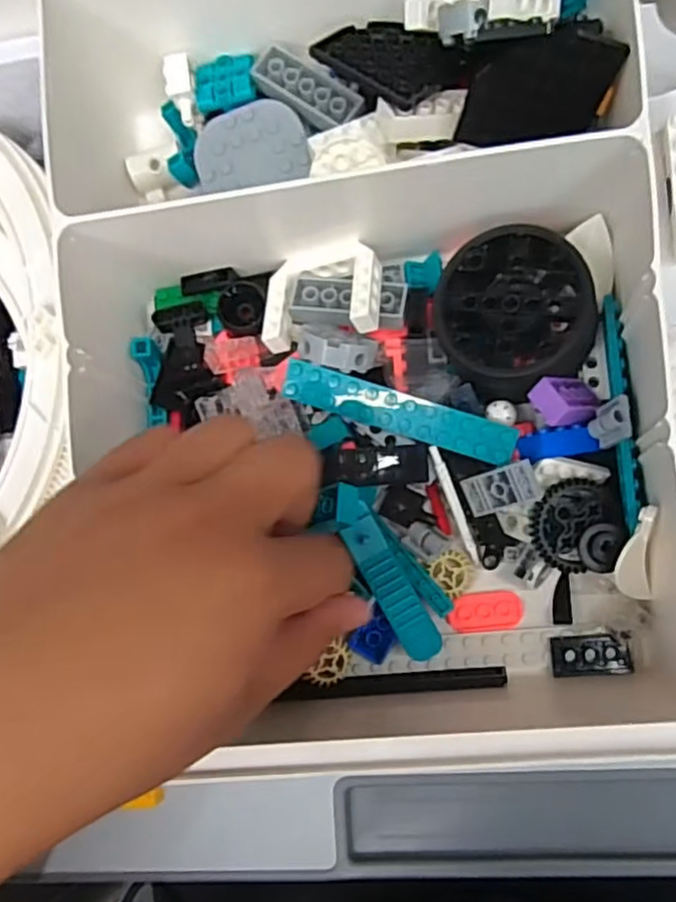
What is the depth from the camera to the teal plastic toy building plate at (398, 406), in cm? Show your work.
Opposite edges: (284, 377), (517, 452)
Physical span across the view ≈ 9.7 cm
Span in the image = √((517 − 284)² + (452 − 377)²) = 245 px
Focal length ≈ 670 px
Distance = focal length × physical span / span in the image = 670 × 9.7 / 245 = 26.5 cm
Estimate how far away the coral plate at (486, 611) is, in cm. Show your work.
Opposite edges: (448, 617), (524, 610)
Physical span across the view ≈ 3.3 cm
Span in the image = √((524 − 448)² + (617 − 610)²) = 76 px
Distance = focal length × physical span / span in the image = 670 × 3.3 / 76 = 29.1 cm
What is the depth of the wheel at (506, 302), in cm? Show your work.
Opposite edges: (515, 224), (516, 403)
Physical span across the view ≈ 7.0 cm
Span in the image = √((516 − 515)² + (403 − 224)²) = 179 px
Distance = focal length × physical span / span in the image = 670 × 7.0 / 179 = 26.2 cm
